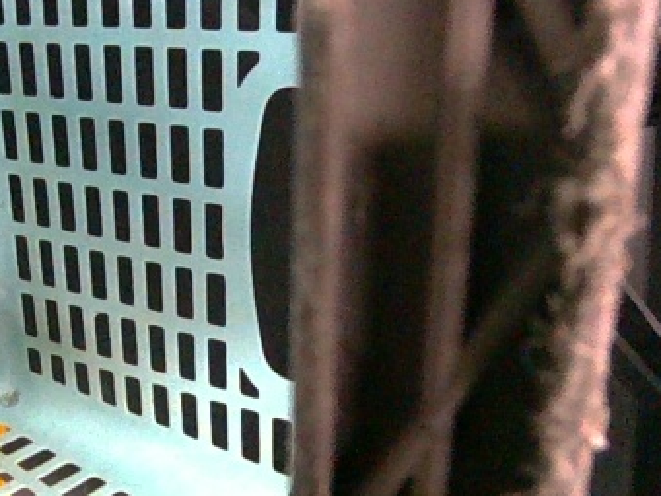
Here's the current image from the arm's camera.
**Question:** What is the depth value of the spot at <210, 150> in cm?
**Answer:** 26.3 cm

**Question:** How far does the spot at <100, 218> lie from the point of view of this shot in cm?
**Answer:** 29.4 cm

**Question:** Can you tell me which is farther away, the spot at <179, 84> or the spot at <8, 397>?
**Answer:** the spot at <8, 397>

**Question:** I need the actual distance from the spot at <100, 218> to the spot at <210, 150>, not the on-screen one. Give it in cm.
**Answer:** 6.1 cm

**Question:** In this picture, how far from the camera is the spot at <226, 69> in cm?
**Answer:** 25.1 cm

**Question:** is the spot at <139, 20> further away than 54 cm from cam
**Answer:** no

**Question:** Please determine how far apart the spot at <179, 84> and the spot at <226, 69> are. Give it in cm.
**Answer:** 2.0 cm

